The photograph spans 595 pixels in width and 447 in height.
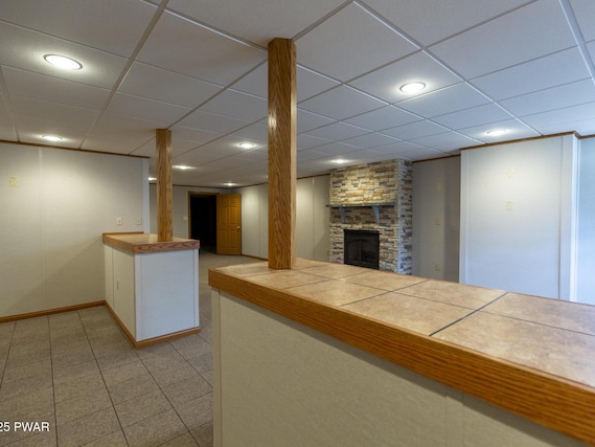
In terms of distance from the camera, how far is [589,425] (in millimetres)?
461

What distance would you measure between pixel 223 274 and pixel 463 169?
4.53 meters

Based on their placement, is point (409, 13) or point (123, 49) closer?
point (409, 13)

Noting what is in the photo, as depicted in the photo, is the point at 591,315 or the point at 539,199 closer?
the point at 591,315

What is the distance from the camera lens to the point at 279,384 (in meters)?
1.15

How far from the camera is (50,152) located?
4.40 meters

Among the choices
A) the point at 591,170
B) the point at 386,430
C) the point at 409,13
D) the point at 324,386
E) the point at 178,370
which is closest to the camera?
the point at 386,430

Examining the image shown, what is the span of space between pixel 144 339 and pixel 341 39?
3400 mm

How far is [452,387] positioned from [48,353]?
3974mm

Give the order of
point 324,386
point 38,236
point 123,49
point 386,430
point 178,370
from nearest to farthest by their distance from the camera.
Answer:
point 386,430, point 324,386, point 123,49, point 178,370, point 38,236

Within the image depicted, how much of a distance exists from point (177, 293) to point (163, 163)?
1584 millimetres

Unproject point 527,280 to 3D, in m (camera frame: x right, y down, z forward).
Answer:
(3.27, 0.80, 3.92)

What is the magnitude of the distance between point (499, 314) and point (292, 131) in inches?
52.4

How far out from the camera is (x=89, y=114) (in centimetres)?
302

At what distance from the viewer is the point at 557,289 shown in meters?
3.66

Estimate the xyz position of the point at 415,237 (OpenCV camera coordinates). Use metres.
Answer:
(2.43, 0.28, 5.72)

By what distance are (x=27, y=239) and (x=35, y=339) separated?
5.30ft

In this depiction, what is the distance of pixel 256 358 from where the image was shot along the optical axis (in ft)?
4.22

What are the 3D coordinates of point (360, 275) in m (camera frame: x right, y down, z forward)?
(0.33, 0.27, 1.45)

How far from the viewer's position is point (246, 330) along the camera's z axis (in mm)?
1354

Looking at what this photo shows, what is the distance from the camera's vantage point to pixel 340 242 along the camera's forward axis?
660cm

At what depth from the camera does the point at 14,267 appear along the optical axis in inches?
164

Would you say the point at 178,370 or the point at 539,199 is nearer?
the point at 178,370
